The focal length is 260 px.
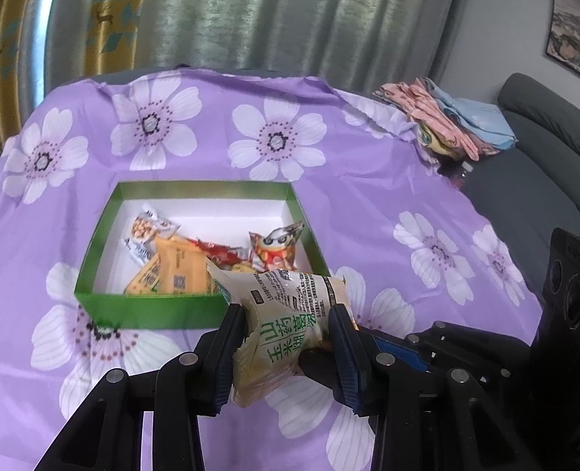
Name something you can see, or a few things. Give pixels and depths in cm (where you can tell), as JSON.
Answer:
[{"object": "grey sofa", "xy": [548, 168]}, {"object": "purple flowered cloth", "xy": [374, 193], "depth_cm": 56.6}, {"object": "green box", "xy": [144, 313], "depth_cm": 21.4}]

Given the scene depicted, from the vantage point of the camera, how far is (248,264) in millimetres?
273

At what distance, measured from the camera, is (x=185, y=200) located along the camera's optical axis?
359mm

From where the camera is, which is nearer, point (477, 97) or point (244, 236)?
point (244, 236)

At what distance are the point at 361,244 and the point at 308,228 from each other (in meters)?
0.143

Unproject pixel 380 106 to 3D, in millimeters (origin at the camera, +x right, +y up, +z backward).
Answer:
(242, 349, -598)

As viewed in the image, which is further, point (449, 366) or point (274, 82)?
point (274, 82)

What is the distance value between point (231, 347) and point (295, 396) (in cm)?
18.0

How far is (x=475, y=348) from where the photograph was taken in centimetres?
10.5

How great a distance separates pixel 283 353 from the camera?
0.316ft

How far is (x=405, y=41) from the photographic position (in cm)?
89.8

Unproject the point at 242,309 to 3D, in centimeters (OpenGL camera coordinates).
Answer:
(-2.0, -3.1, -10.3)

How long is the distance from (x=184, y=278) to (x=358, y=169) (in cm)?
49.1

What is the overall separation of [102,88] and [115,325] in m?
0.475

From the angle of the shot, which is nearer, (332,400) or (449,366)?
(449,366)

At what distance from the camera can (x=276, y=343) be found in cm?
9.4

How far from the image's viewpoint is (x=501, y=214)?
568 millimetres

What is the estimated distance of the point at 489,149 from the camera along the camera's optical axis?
1.985 ft
